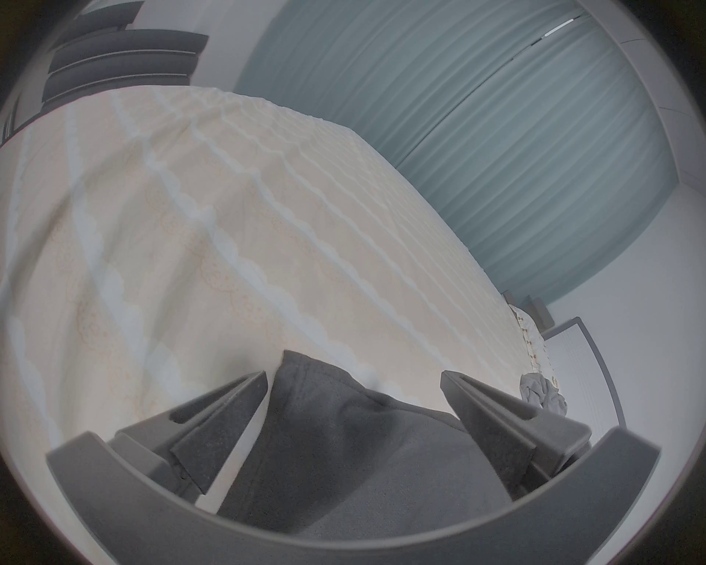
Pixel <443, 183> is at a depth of 116 cm.
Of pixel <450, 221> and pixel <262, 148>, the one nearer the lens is pixel <262, 148>.
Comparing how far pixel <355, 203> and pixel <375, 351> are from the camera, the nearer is pixel <375, 351>.
